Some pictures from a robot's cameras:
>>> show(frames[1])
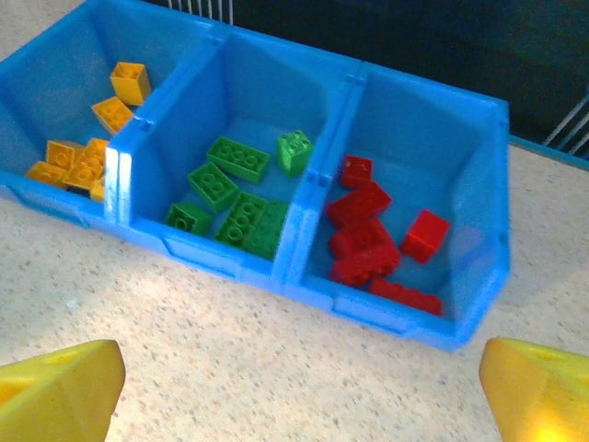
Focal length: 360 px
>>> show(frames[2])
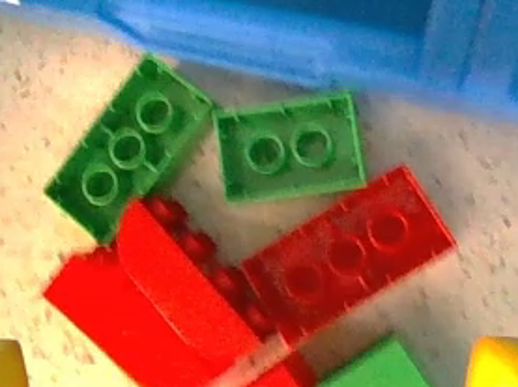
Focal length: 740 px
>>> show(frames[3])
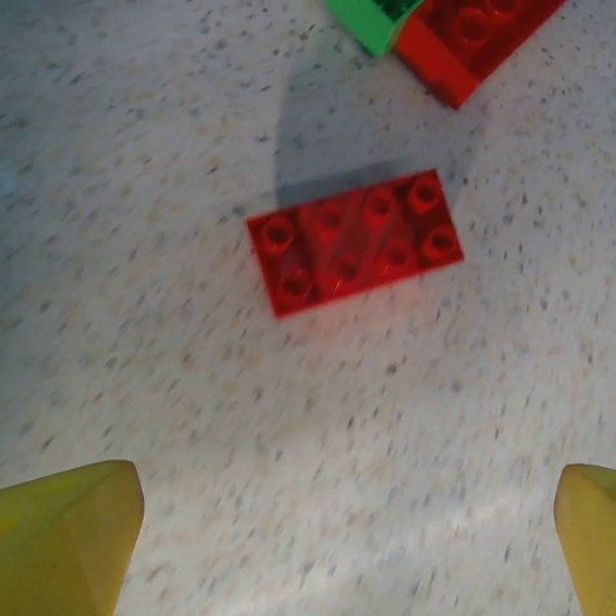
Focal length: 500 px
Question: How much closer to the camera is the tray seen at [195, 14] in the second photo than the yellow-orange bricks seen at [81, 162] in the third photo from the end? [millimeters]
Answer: 153 mm

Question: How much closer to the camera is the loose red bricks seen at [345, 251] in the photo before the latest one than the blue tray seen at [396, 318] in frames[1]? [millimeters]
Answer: 51 mm

